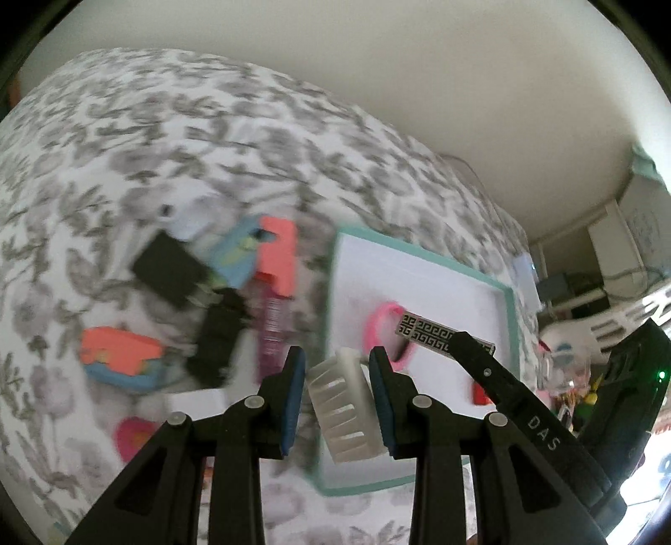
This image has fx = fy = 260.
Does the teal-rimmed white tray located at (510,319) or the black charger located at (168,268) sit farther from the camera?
The teal-rimmed white tray, I'd say.
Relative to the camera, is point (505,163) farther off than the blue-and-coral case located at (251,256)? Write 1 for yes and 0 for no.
1
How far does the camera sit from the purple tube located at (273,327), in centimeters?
That's 19.4 centimeters.
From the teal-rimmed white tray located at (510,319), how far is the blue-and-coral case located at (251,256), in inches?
About 14.1 inches, straight-line.
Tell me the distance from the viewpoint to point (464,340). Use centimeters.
15.4 centimeters, roughly.
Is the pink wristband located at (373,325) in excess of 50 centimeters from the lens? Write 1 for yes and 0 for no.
0
